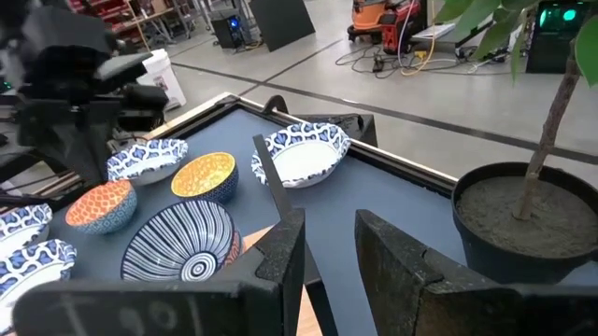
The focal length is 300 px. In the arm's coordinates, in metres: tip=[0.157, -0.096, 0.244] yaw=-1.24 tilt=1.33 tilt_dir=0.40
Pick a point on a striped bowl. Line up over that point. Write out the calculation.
Striped bowl: pixel (182, 245)
Spot straight below the gripper: below the picture
Gap right in the picture ≈ -0.197 m
Gap up in the picture ≈ 0.156 m
Picture right, in the arm's axes = (cos(yaw), sin(yaw)) = (cos(-1.24), sin(-1.24)) = (0.325, -0.946)
Picture up, in the arm's axes = (-sin(yaw), cos(yaw)) = (0.946, 0.325)
Move = gap right * picture right + gap up * picture up = -0.197 * (0.325, -0.946) + 0.156 * (0.946, 0.325) = (0.084, 0.237) m
New position = tip + move = (0.157, -0.096) + (0.084, 0.237) = (0.241, 0.141) m
Distance to move = sqrt(0.084^2 + 0.237^2) = 0.251 m
Lined up before moving (within 0.02 m)? 0.251 >= 0.02, so no
